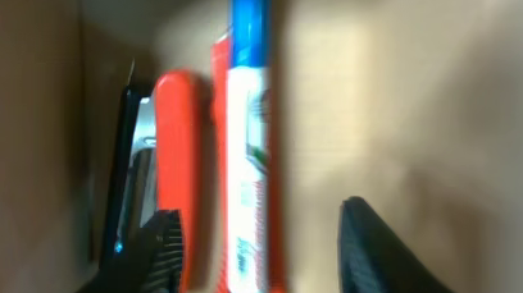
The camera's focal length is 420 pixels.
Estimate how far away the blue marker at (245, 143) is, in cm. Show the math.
Real size: about 1.7 cm
Edge pixels: (227, 143), (267, 143)
Apparent size = 267 - 227 = 40 px
Distance from the camera = focal length * real size / apparent size = 420 * 1.7 / 40 = 17.9 cm
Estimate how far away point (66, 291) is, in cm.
17.9
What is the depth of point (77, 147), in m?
0.19
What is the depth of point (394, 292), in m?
0.06
